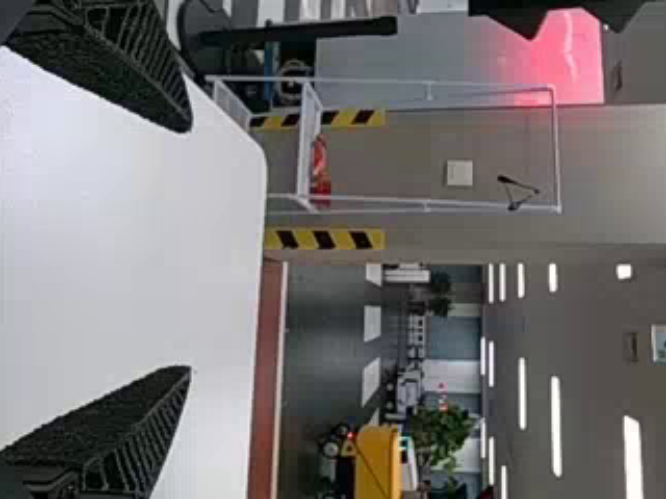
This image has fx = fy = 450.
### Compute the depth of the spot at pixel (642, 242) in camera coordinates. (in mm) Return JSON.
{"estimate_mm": 1897}

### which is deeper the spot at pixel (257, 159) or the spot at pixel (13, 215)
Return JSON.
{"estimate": "spot at pixel (257, 159)"}

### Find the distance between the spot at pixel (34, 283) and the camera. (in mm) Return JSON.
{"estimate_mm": 316}

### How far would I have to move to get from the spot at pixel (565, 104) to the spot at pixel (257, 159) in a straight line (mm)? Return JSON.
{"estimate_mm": 1984}

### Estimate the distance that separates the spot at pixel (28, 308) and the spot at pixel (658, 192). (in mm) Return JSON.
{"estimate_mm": 2339}

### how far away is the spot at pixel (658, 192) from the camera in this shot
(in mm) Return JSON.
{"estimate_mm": 1912}

